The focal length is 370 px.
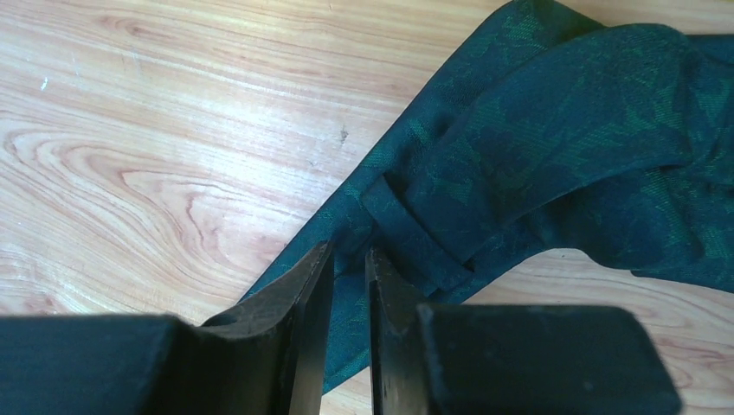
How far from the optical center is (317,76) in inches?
5.57

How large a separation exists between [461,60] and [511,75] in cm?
1.8

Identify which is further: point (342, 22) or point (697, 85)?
point (342, 22)

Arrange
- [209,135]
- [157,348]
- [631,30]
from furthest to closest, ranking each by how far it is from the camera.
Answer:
[209,135], [631,30], [157,348]

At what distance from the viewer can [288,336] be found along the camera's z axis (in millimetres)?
72

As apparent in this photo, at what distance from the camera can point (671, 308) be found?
0.423 feet

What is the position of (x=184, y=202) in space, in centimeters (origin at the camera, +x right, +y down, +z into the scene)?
(-8.4, -0.1, 17.4)

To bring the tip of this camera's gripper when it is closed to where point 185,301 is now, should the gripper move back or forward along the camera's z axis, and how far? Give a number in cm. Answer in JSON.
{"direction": "forward", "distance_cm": 4.1}

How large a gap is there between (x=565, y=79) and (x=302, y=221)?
10.9 cm

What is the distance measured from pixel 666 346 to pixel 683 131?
0.261ft

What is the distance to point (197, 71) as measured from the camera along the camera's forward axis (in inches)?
6.08

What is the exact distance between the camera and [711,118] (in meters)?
0.105

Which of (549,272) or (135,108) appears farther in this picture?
(135,108)

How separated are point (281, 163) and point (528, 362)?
0.448ft

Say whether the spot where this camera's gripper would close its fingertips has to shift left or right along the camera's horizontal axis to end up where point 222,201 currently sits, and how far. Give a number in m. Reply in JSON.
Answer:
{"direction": "left", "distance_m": 0.058}

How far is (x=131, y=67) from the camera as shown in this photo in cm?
16.3

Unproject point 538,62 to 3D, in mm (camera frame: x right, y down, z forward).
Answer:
(51, -42, 108)

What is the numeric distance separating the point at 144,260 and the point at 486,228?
0.554ft

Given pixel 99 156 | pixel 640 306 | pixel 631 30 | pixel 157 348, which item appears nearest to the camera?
pixel 157 348

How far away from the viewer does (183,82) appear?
6.21 inches

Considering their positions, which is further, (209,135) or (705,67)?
(209,135)

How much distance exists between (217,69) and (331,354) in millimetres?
129

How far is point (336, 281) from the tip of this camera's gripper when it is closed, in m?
0.014

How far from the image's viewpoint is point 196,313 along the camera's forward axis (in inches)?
7.49

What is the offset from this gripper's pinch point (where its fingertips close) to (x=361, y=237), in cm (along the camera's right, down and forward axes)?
(0.5, -0.6, -0.6)

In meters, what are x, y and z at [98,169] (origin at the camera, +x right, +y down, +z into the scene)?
(-0.132, -0.018, 0.184)

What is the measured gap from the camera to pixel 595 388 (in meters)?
0.029
